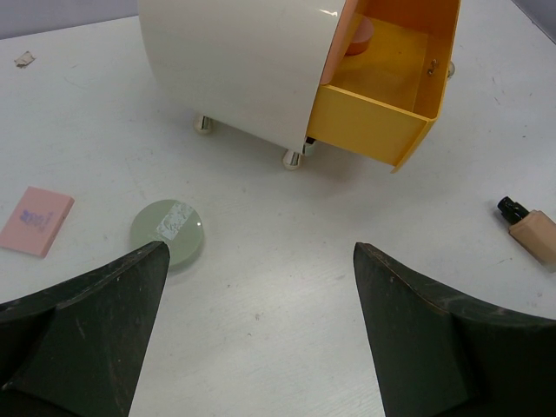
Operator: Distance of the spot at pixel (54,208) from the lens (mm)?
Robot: Looks like 382 millimetres.
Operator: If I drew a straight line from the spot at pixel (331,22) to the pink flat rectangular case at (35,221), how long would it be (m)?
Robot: I'd say 0.363 metres.
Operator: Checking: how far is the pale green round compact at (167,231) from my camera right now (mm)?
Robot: Maybe 360 millimetres.
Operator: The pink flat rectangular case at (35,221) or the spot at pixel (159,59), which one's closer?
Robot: The spot at pixel (159,59) is nearer.
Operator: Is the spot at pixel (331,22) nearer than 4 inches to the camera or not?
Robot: No
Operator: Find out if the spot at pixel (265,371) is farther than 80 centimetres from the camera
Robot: No
